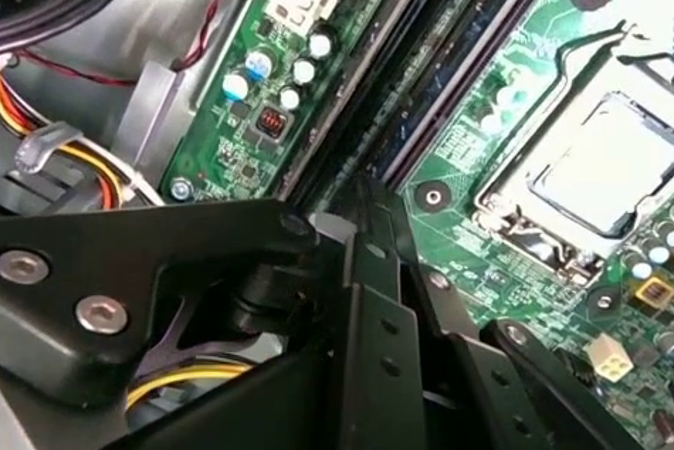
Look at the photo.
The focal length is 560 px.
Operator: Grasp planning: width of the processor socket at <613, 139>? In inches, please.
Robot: From the image, the width of the processor socket at <613, 139> is estimated at 2.1 in.
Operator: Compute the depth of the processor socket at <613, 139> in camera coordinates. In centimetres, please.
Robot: The distance between the lens and the processor socket at <613, 139> is 16.9 cm.
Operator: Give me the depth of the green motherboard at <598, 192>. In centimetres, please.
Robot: The z-distance from the camera to the green motherboard at <598, 192> is 17.7 cm.
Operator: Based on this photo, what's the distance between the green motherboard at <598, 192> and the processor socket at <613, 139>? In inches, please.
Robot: The direct distance between the green motherboard at <598, 192> and the processor socket at <613, 139> works out to 0.7 in.
